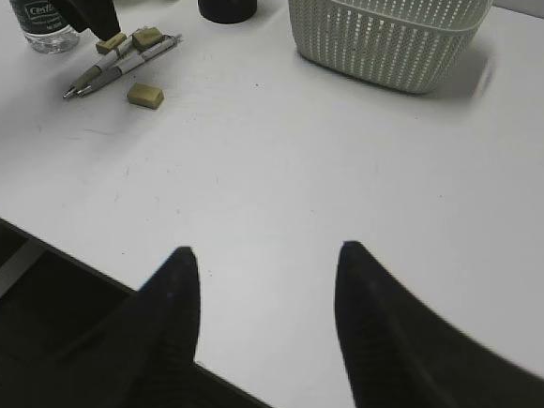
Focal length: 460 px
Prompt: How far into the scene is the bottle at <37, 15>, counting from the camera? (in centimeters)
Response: That's 50.8 centimeters.

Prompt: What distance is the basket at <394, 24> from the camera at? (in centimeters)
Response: It's roughly 43.9 centimeters from the lens.

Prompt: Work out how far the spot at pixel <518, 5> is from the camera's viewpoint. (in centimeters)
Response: 59.9 centimeters, roughly.

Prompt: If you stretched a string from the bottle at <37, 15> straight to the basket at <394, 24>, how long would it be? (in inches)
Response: It comes to 15.2 inches.

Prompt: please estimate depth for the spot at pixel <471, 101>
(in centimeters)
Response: The depth is 50.0 centimeters.

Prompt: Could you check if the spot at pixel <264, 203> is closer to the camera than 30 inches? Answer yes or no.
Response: Yes.

